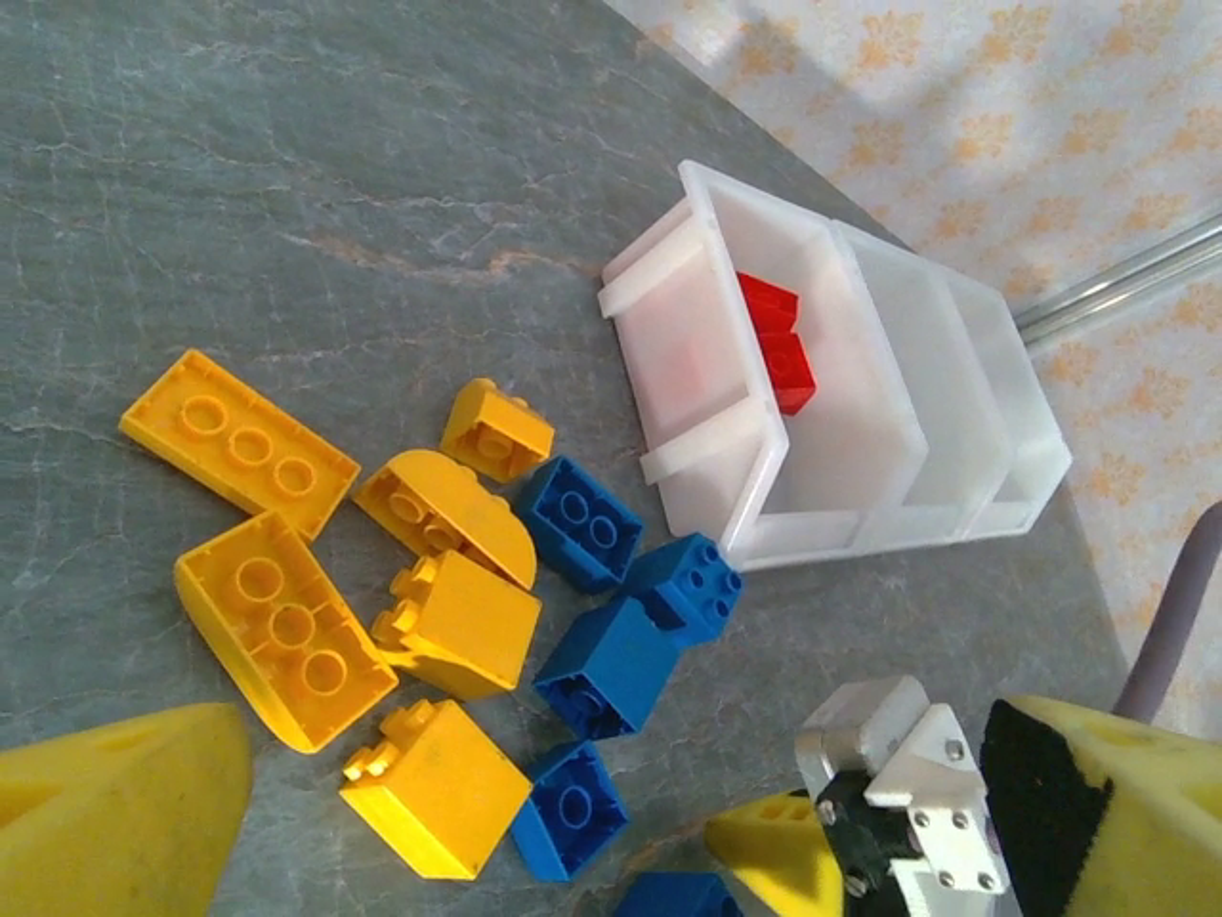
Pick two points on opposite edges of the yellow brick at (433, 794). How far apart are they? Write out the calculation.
True size ≈ 4.1 cm
Edges: (387, 842), (489, 739)
Apparent size = √((489 - 387)² + (842 - 739)²) = 145 px
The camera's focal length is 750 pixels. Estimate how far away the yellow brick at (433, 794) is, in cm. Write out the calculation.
Distance from the camera = focal length × true size / apparent size = 750 × 4.1 / 145 = 21.2 cm
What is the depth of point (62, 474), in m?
0.208
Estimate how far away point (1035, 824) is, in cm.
8.1
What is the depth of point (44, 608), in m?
0.194
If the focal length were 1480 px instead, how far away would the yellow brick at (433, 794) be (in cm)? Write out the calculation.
Distance from the camera = focal length × true size / apparent size = 1480 × 4.1 / 145 = 41.8 cm
